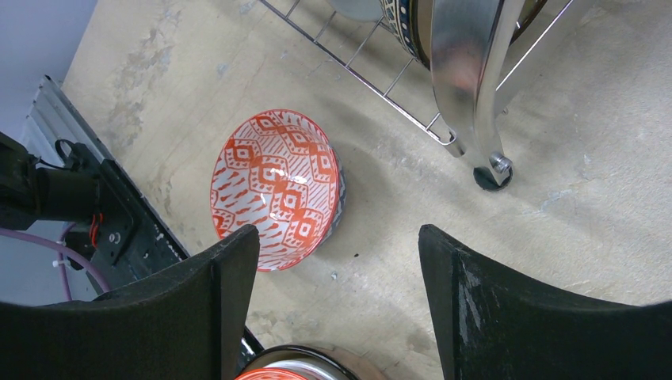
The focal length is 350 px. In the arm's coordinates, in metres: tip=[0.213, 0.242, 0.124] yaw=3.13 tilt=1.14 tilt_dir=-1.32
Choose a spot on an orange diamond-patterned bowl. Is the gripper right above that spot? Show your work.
Orange diamond-patterned bowl: pixel (276, 176)
Spot straight below the gripper: (420, 240)
Error right in the image ≈ -0.119 m
Error up in the image ≈ 0.057 m
Image right, in the arm's axes = (cos(yaw), sin(yaw)) = (cos(3.13), sin(3.13)) = (-1.000, 0.012)
Image up, in the arm's axes = (-sin(yaw), cos(yaw)) = (-0.012, -1.000)
Move = error right · image right + error up · image up = -0.119 · (-1.000, 0.012) + 0.057 · (-0.012, -1.000) = (0.118, -0.058) m
Target = tip + move = (0.213, 0.242) + (0.118, -0.058) = (0.331, 0.184) m
Distance to move = √(0.118² + (-0.058)²) = 0.131 m
Lined up (within 0.02 m)? 0.131 ≥ 0.02, so no
